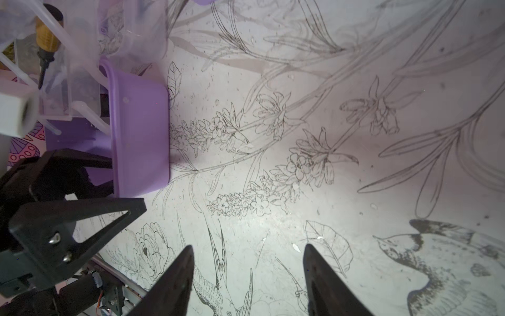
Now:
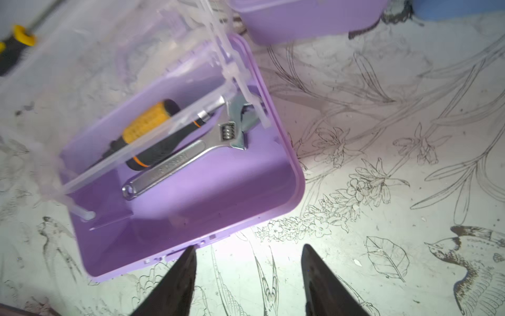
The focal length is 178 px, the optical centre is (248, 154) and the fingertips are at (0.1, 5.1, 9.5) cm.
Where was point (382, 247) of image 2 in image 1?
[322, 235]
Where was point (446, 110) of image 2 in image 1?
[417, 52]
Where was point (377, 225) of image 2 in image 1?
[318, 208]
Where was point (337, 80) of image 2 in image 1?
[278, 32]
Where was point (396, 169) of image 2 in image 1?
[343, 142]
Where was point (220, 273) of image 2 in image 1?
[184, 239]
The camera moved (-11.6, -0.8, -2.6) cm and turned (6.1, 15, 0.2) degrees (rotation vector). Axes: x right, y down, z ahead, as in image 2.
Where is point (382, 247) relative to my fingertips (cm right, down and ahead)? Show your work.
Match in image 1: (322, 235)
Lens distortion: small
With the camera's turn undone = (322, 235) rotated by (-6.1, -15, -0.2) degrees = (274, 252)
Parallax in x = 274 - 382 = -108 px
Pixels from centre = 274 - 248 = 26 px
Depth = (focal length * move right - pixels from centre * move ahead) / parallax = (178 * (-11.6) - 26 * (-2.6)) / (-108) = (-2064.8 - (-67.6)) / (-108) = -1997.2 / (-108) = 18.5 cm
Right of the camera: about 14.0 cm
Down from the camera: about 9.0 cm
From the fingertips = (right, down, depth) - fingertips = (14.0, 9.0, 18.5) - (0.1, 5.1, 9.5) = (13.9, 3.9, 9.0) cm
Between the fingers? no
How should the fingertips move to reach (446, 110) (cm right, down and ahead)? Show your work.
Match in image 1: (417, 52)
Lens distortion: small
With the camera's turn undone = (417, 52) rotated by (-6.1, -15, -0.2) degrees = (339, 90)
Parallax in x = 339 - 446 = -107 px
Pixels from centre = 339 - 248 = 91 px
Depth = (focal length * move right - pixels from centre * move ahead) / parallax = (178 * (-11.6) - 91 * (-2.6)) / (-107) = (-2064.8 - (-236.6)) / (-107) = -1828.2 / (-107) = 17.1 cm
Right of the camera: about 19.2 cm
Down from the camera: about -4.0 cm
From the fingertips = (right, down, depth) - fingertips = (19.2, -4.0, 17.1) - (0.1, 5.1, 9.5) = (19.1, -9.1, 7.6) cm
Between the fingers? no
